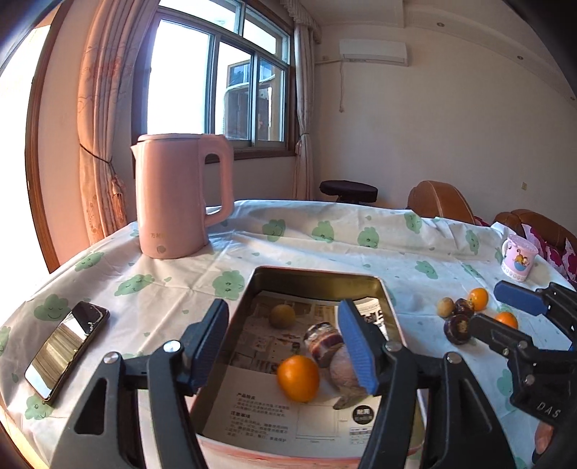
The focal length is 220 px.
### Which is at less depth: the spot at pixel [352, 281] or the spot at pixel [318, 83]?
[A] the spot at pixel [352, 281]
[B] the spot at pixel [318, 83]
A

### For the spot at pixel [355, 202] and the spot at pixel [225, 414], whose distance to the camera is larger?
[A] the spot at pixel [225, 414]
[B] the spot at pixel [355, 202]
B

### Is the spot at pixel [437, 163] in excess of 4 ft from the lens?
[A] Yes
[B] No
A

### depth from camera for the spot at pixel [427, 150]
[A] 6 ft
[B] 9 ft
A

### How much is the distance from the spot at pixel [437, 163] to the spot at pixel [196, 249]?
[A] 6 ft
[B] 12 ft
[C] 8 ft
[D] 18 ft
C

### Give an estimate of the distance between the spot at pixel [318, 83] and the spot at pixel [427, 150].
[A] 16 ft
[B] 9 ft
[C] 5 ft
C

